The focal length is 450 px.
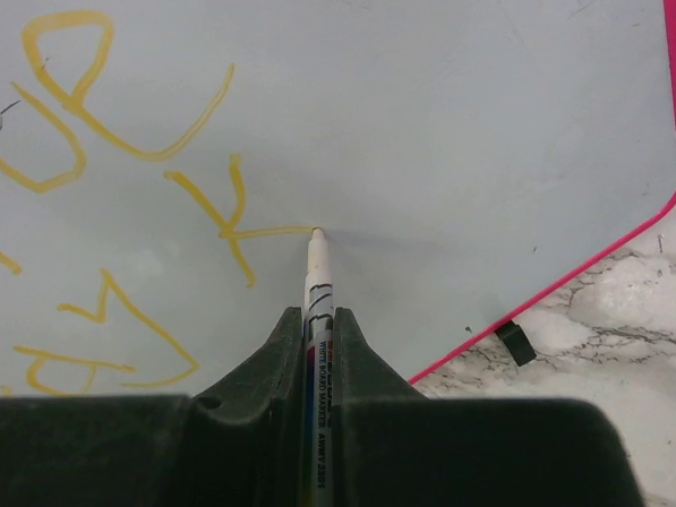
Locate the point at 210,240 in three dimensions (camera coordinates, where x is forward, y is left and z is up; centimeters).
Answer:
(17.2, 4.9, 0.5)

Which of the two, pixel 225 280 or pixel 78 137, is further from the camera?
pixel 225 280

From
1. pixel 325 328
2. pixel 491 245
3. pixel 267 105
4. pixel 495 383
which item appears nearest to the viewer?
pixel 325 328

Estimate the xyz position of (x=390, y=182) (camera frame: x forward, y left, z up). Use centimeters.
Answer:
(17.9, -2.1, 2.8)

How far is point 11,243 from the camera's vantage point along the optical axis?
14.9 centimetres

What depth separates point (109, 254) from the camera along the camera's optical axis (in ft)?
0.531

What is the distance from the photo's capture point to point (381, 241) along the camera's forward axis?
0.648 feet

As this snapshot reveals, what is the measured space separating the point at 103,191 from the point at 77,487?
5.35 inches

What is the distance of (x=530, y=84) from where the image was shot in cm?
16.9

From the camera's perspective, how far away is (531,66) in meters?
0.164

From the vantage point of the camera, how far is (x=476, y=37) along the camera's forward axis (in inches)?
5.93

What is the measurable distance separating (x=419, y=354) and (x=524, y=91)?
0.158 m

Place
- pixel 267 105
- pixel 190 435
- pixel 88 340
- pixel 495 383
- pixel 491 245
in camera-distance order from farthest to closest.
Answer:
pixel 495 383 → pixel 491 245 → pixel 88 340 → pixel 267 105 → pixel 190 435

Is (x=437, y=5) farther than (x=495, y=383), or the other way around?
(x=495, y=383)

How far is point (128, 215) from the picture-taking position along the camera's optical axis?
15.5cm

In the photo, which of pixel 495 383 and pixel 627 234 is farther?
pixel 495 383

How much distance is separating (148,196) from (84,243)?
3.0 cm

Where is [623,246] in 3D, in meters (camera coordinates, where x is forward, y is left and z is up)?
(0.270, -0.176, 0.005)

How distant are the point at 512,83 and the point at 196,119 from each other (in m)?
0.115

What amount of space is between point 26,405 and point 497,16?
166 millimetres

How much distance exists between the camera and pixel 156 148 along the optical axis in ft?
0.470

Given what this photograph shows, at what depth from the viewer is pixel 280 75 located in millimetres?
141

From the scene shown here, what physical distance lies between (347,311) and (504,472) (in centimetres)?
11.1
